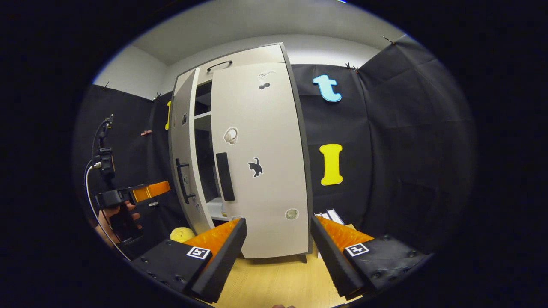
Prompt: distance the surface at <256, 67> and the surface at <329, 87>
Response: Around 0.762 m, point to point.

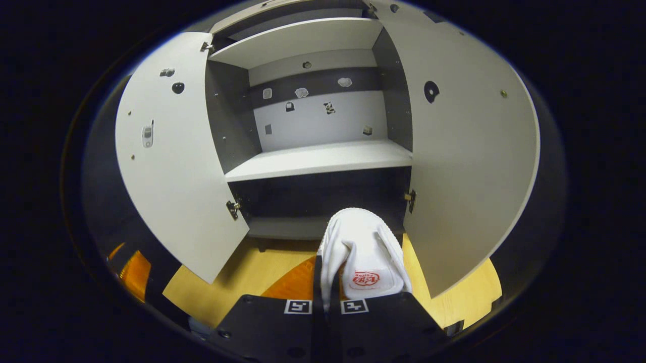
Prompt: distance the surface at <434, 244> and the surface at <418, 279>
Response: Around 0.217 m, point to point.

